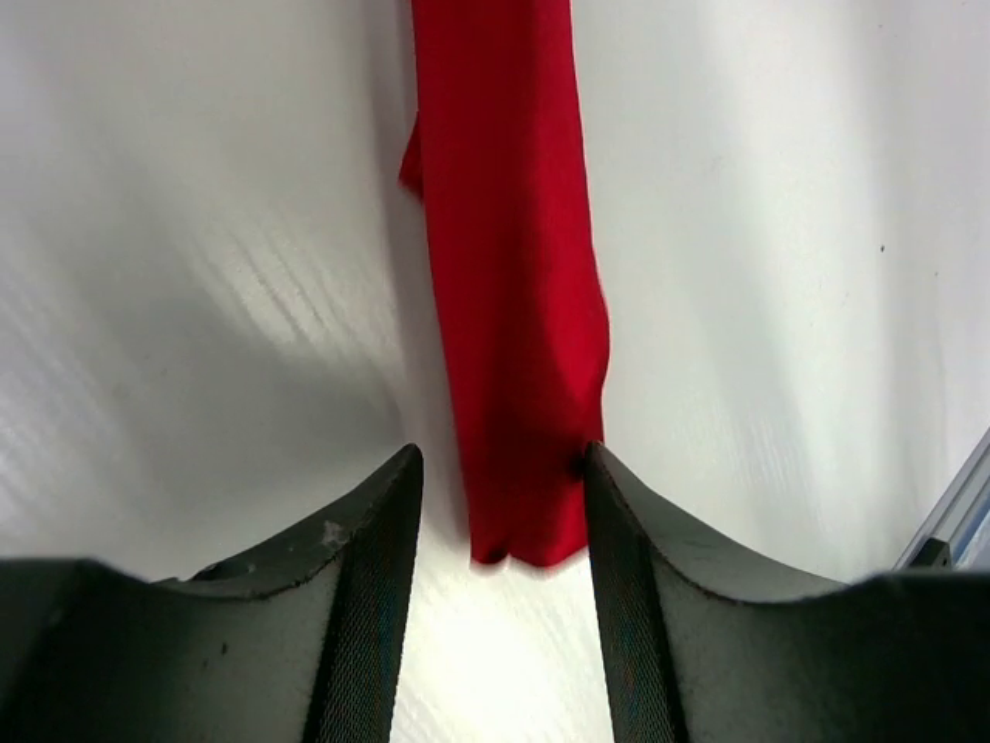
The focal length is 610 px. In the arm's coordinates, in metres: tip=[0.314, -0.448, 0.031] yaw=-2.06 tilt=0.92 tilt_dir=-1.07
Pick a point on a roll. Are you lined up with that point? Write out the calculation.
Roll: pixel (511, 279)
Spot straight below the gripper: (476, 442)
Error right in the image ≈ 0.007 m
Error up in the image ≈ 0.041 m
Image right, in the arm's axes = (cos(yaw), sin(yaw)) = (cos(-2.06), sin(-2.06)) = (-0.470, -0.883)
Image up, in the arm's axes = (-sin(yaw), cos(yaw)) = (0.883, -0.470)
Move = error right · image right + error up · image up = 0.007 · (-0.470, -0.883) + 0.041 · (0.883, -0.470) = (0.033, -0.025) m
Goal = tip + move = (0.314, -0.448) + (0.033, -0.025) = (0.347, -0.473) m
Distance to move = √(0.033² + (-0.025)²) = 0.041 m
Lined up (within 0.02 m)? 0.041 ≥ 0.02, so no
